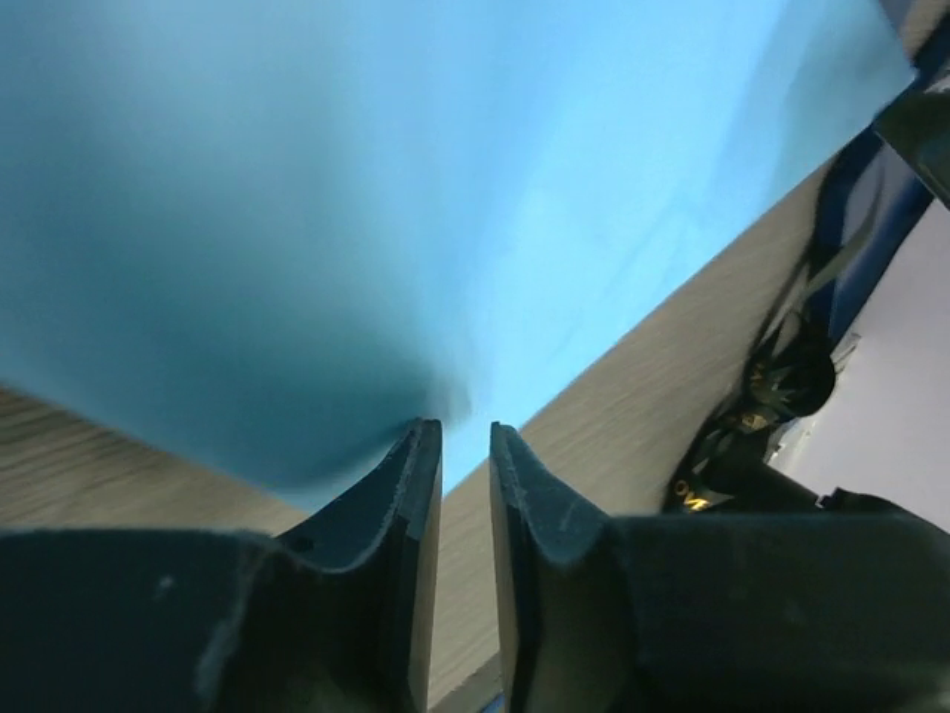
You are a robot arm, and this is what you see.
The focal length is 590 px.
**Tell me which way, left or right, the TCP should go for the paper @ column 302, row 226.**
left

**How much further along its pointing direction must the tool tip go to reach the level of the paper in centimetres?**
0.6 cm

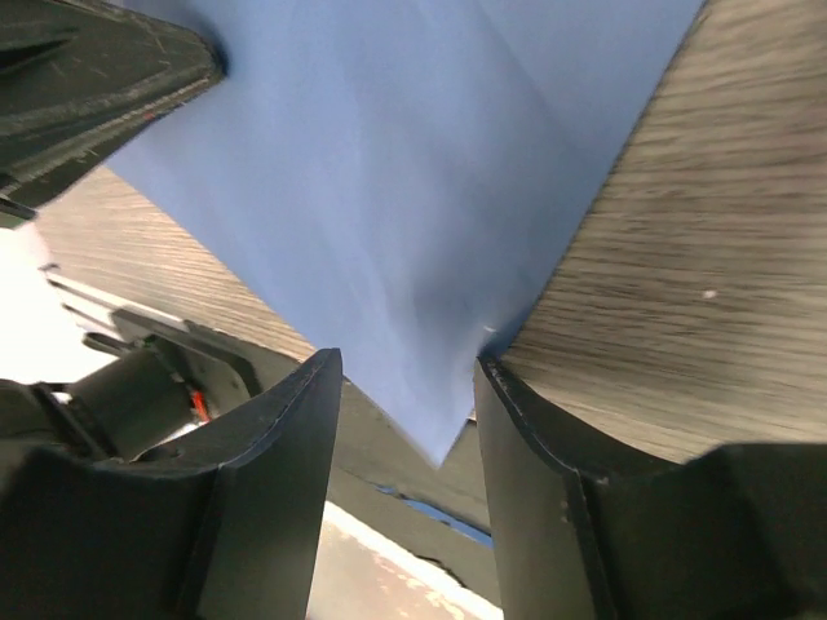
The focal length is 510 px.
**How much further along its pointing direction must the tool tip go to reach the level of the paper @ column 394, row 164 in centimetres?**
3.6 cm

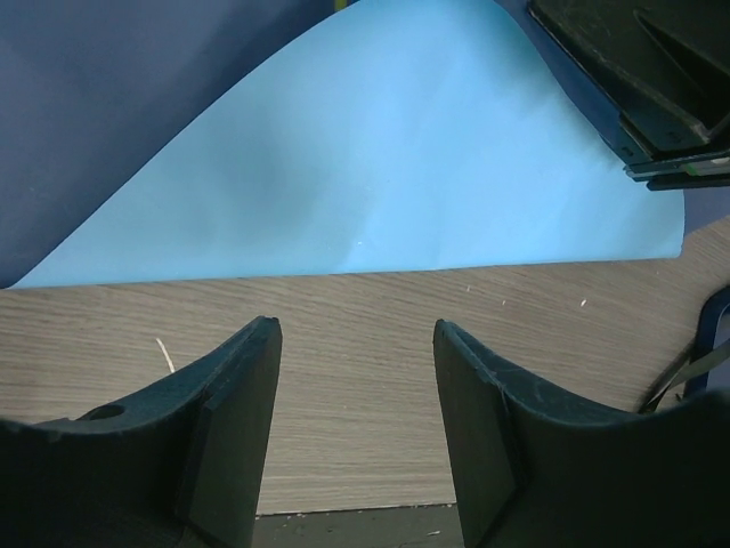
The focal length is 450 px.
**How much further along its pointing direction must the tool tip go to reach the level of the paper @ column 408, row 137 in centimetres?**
10.5 cm

